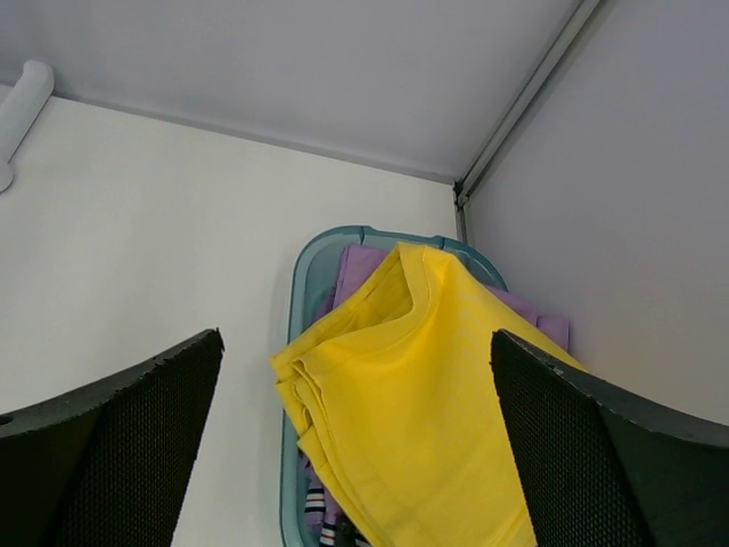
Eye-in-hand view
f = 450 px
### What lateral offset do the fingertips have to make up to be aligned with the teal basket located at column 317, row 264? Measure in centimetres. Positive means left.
+4.7

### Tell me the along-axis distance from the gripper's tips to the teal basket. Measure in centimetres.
24.2

